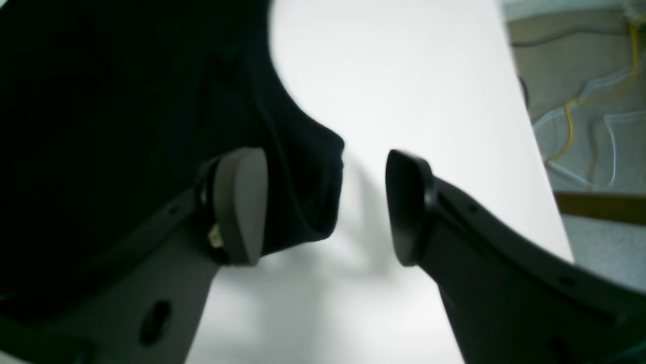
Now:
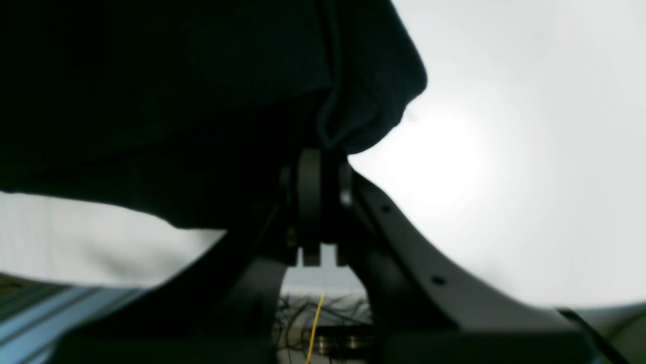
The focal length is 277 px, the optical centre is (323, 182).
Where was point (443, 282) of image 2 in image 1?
on the gripper
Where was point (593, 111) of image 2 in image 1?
out of view
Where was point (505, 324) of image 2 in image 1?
on the gripper
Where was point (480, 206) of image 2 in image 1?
out of view
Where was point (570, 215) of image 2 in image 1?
out of view
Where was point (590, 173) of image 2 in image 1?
out of view
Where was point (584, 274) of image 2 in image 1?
out of view
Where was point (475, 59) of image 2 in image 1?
out of view
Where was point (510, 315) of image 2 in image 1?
on the gripper
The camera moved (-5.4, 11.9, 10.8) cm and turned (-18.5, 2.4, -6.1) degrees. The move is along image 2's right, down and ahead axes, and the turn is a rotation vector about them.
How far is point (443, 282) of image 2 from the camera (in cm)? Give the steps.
Match in image 1: it moves with the camera, so can't triangulate
Depth by eye ≈ 5.6 cm
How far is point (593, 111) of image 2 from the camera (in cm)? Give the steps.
Match in image 1: out of view, so can't triangulate
Depth by eye ≈ 10.7 cm
